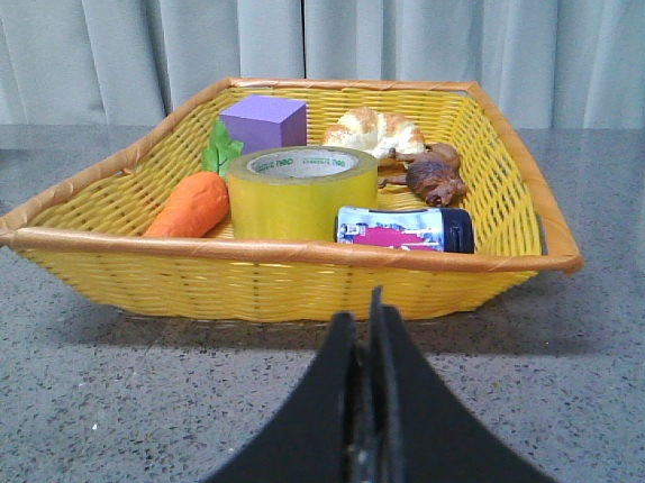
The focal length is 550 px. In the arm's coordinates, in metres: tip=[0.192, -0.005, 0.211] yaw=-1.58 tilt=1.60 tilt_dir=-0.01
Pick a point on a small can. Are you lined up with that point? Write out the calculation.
Small can: at (405, 229)
Going straight down, the gripper lands: below the picture
Error right in the picture ~ 0.022 m
Error up in the picture ~ 0.189 m
Picture right, in the arm's axes = (cos(yaw), sin(yaw)) = (cos(-1.58), sin(-1.58)) = (-0.009, -1.000)
Picture up, in the arm's axes = (-sin(yaw), cos(yaw)) = (1.000, -0.009)
Move = error right * picture right + error up * picture up = 0.022 * (-0.009, -1.000) + 0.189 * (1.000, -0.009) = (0.189, -0.024) m
Target = tip + move = (0.192, -0.005) + (0.189, -0.024) = (0.381, -0.029) m
Length of the move = sqrt(0.189**2 + (-0.024)**2) = 0.191 m
Lined up (within 0.02 m)? 0.191 >= 0.02, so no
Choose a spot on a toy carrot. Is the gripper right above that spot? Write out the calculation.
Toy carrot: at (191, 203)
Going straight down, the gripper lands: below the picture
Error right in the picture ~ -0.120 m
Error up in the picture ~ 0.265 m
Picture right, in the arm's axes = (cos(yaw), sin(yaw)) = (cos(-1.58), sin(-1.58)) = (-0.009, -1.000)
Picture up, in the arm's axes = (-sin(yaw), cos(yaw)) = (1.000, -0.009)
Move = error right * picture right + error up * picture up = -0.120 * (-0.009, -1.000) + 0.265 * (1.000, -0.009) = (0.266, 0.118) m
Target = tip + move = (0.192, -0.005) + (0.266, 0.118) = (0.458, 0.113) m
Length of the move = sqrt(0.266**2 + 0.118**2) = 0.291 m
Lined up (within 0.02 m)? 0.291 >= 0.02, so no
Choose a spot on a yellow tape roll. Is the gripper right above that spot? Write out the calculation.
Yellow tape roll: at (300, 192)
Going straight down, the gripper lands: below the picture
Error right in the picture ~ -0.041 m
Error up in the picture ~ 0.242 m
Picture right, in the arm's axes = (cos(yaw), sin(yaw)) = (cos(-1.58), sin(-1.58)) = (-0.009, -1.000)
Picture up, in the arm's axes = (-sin(yaw), cos(yaw)) = (1.000, -0.009)
Move = error right * picture right + error up * picture up = -0.041 * (-0.009, -1.000) + 0.242 * (1.000, -0.009) = (0.242, 0.039) m
Target = tip + move = (0.192, -0.005) + (0.242, 0.039) = (0.434, 0.034) m
Length of the move = sqrt(0.242**2 + 0.039**2) = 0.245 m
Lined up (within 0.02 m)? 0.245 >= 0.02, so no
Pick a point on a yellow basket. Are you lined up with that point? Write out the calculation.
Yellow basket: at (282, 276)
Going straight down, the gripper lands: below the picture
Error right in the picture ~ -0.041 m
Error up in the picture ~ 0.142 m
Picture right, in the arm's axes = (cos(yaw), sin(yaw)) = (cos(-1.58), sin(-1.58)) = (-0.009, -1.000)
Picture up, in the arm's axes = (-sin(yaw), cos(yaw)) = (1.000, -0.009)
Move = error right * picture right + error up * picture up = -0.041 * (-0.009, -1.000) + 0.142 * (1.000, -0.009) = (0.142, 0.040) m
Target = tip + move = (0.192, -0.005) + (0.142, 0.040) = (0.334, 0.035) m
Length of the move = sqrt(0.142**2 + 0.040**2) = 0.148 m
Lined up (within 0.02 m)? 0.148 >= 0.02, so no
